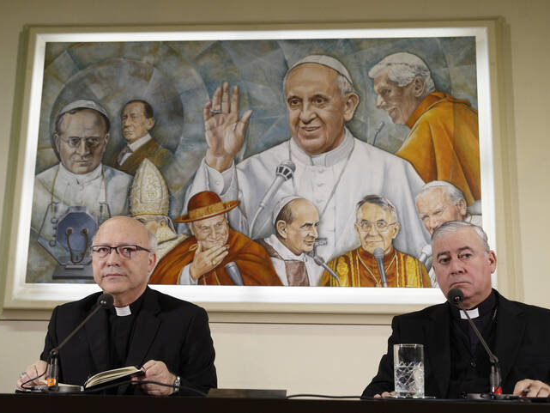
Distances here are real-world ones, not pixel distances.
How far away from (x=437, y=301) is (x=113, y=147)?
2.06 metres

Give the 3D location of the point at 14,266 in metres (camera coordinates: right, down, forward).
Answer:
(-1.49, 0.34, 4.00)

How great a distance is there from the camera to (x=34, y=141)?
4183mm

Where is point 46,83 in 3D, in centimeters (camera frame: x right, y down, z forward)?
(-139, -75, 426)

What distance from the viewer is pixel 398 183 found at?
394cm

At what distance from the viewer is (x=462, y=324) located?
298 cm

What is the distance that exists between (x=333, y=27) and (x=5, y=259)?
2.36 metres

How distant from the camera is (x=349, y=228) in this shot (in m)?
3.92

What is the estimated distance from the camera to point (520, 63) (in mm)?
4114

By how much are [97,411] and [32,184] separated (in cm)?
274

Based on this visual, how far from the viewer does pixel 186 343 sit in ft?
9.69

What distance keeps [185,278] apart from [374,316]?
107 cm

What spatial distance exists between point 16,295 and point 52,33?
161 cm

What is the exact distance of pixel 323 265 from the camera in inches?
153

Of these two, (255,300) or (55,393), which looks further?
(255,300)

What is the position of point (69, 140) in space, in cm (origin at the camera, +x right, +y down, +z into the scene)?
(-122, -39, 417)

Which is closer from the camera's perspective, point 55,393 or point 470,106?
point 55,393

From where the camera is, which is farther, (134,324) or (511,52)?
(511,52)

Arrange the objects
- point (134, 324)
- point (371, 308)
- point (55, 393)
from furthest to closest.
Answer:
point (371, 308) > point (134, 324) > point (55, 393)

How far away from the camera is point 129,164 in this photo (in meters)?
4.11

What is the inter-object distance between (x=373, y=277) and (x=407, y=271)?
0.61ft

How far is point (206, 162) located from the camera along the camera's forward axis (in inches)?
160

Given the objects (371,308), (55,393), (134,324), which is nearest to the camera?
(55,393)
